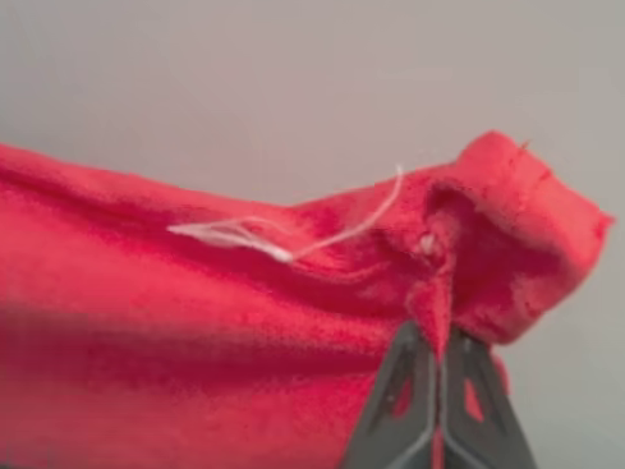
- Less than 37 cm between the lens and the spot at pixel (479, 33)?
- Yes
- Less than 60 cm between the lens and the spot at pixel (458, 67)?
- Yes
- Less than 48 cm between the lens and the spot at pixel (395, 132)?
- Yes
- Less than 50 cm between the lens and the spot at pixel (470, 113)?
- Yes
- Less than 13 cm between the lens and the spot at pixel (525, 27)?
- No
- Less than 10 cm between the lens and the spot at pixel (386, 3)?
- No
